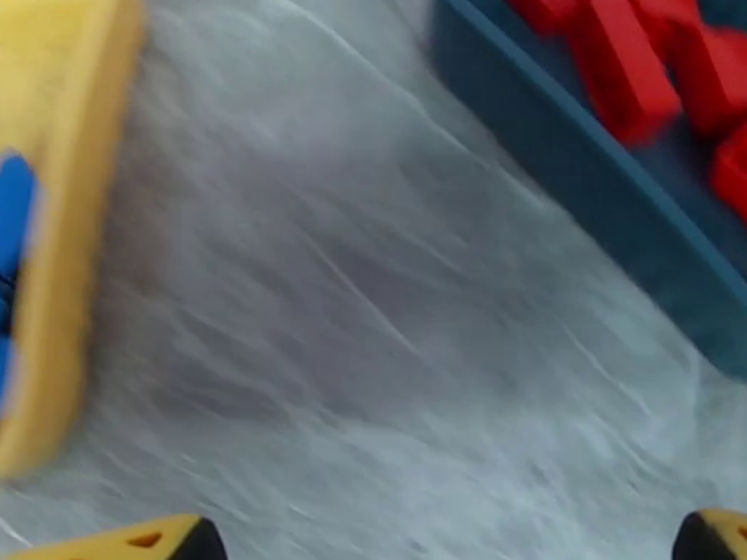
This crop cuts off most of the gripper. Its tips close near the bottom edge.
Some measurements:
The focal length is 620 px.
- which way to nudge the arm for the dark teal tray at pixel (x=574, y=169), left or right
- Right.
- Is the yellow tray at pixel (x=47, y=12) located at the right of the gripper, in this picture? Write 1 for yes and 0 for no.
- 0
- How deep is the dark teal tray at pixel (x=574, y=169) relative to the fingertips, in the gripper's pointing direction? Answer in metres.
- 0.138 metres.
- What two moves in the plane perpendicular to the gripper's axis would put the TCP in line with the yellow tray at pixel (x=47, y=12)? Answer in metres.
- Left 0.199 metres and up 0.081 metres.
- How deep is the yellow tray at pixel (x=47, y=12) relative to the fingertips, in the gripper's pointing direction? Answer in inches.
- 7.9 inches.
